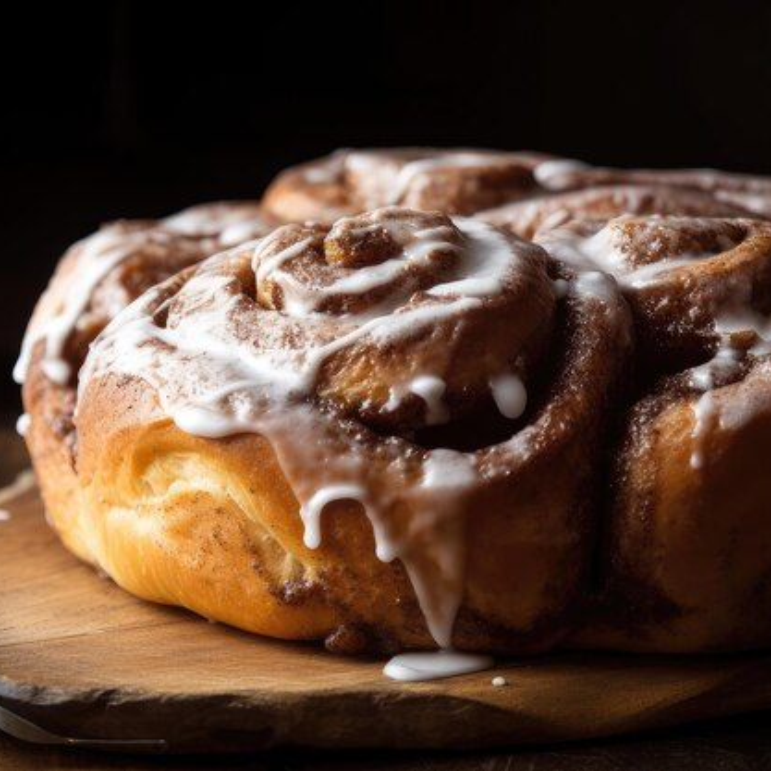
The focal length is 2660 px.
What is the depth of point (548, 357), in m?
0.47
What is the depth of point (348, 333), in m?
0.47
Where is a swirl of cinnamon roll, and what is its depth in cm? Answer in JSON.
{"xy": [355, 437], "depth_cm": 46.1}
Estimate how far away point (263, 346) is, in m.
0.47
